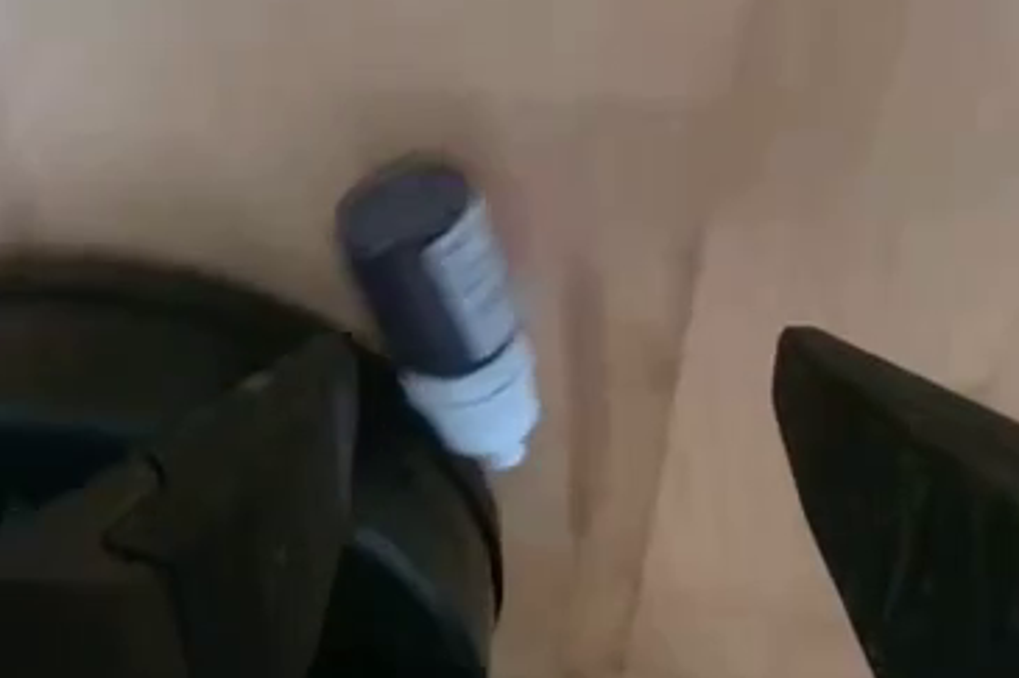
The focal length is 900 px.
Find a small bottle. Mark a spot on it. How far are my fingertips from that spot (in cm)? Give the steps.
Where the fingertips would meet: pixel (570, 378), depth ≈ 10.9 cm
Small bottle: pixel (414, 230), depth ≈ 10.7 cm
Ahead = object depth - fingertip depth = 10.7 - 10.9 = -0.2 cm
Right of the fingertips ≈ -1.9 cm
Down from the fingertips ≈ -1.8 cm
Distance = √(ahead² + right² + down²) = √((-0.2)² + (-1.9)² + (-1.8)²) = 2.6 cm
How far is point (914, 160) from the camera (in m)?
0.11
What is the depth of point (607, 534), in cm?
15.1
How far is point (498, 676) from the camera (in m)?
0.17
